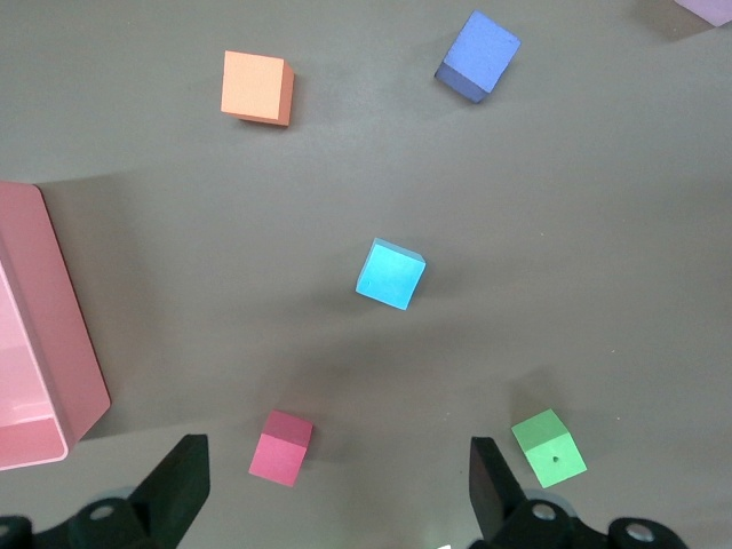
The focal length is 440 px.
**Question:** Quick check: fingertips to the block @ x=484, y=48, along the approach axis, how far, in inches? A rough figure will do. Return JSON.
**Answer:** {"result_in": 12}

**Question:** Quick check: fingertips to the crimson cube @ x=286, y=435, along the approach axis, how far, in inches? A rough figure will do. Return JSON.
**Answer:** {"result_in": 15}

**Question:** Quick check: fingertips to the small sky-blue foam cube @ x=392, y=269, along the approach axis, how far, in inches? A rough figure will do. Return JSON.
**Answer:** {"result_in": 13}

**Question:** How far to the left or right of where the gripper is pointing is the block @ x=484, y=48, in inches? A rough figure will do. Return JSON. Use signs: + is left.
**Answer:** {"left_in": -5}

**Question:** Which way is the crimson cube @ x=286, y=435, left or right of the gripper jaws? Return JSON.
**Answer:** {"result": "left"}

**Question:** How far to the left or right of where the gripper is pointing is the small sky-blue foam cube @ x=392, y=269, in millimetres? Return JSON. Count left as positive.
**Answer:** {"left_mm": -36}

